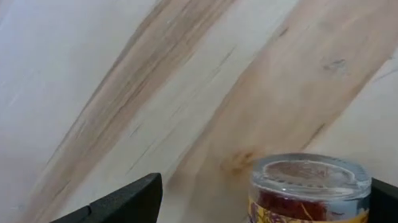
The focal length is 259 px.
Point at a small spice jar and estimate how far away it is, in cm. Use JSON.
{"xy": [306, 219], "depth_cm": 7.4}
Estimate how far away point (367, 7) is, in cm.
9.9
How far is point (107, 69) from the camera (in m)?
0.103
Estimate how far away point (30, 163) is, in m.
0.110
